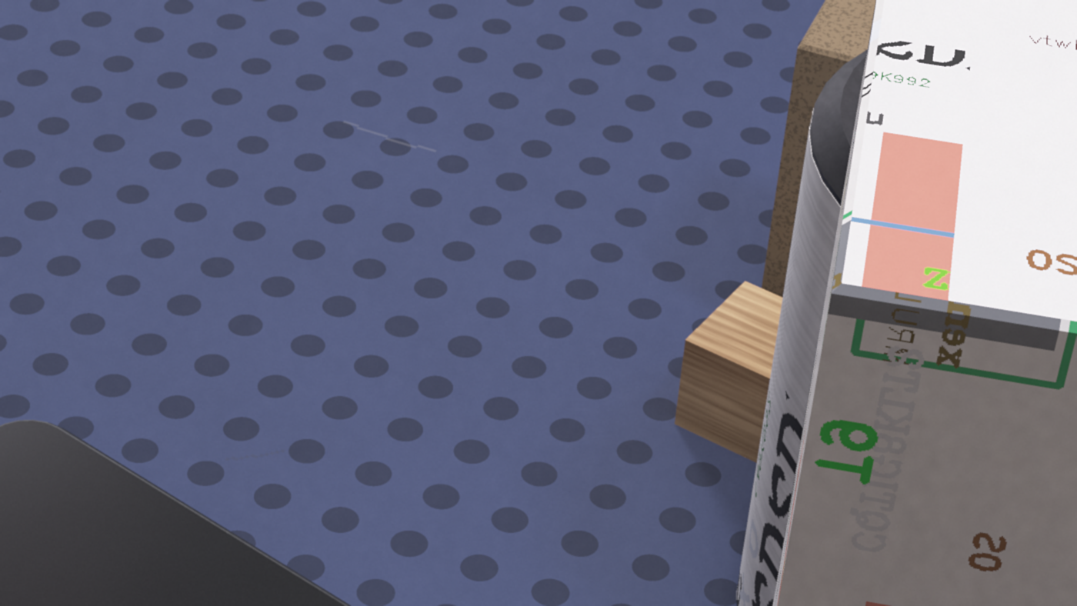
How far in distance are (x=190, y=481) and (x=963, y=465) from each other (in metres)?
0.25

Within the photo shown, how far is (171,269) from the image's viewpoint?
0.52m

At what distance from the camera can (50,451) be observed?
1.515 ft

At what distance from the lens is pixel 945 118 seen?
0.26 metres

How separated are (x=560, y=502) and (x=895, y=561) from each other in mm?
218

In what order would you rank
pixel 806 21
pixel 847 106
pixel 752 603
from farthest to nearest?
pixel 806 21 → pixel 752 603 → pixel 847 106

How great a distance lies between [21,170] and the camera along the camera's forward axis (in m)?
0.54

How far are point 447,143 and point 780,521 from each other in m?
0.17

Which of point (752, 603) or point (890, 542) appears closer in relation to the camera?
point (890, 542)

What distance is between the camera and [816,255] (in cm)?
38.2

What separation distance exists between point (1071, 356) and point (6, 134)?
0.36 m

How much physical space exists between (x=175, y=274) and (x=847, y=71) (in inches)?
7.00

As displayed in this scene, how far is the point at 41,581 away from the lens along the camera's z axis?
43.6cm

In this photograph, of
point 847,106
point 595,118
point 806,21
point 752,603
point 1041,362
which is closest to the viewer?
point 1041,362

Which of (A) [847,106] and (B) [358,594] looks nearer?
(A) [847,106]

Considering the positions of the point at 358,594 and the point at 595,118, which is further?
the point at 595,118

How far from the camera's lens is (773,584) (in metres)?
0.42

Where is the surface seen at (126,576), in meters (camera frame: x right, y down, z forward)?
(-0.072, 0.048, 0.438)

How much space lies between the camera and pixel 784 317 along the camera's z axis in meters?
0.40

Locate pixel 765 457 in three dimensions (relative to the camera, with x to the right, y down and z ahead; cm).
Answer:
(3.8, 2.6, 41.9)

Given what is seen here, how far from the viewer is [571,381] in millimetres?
499

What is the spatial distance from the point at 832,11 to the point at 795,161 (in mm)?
30

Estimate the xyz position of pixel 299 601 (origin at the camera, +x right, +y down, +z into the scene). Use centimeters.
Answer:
(-4.1, 5.2, 43.6)
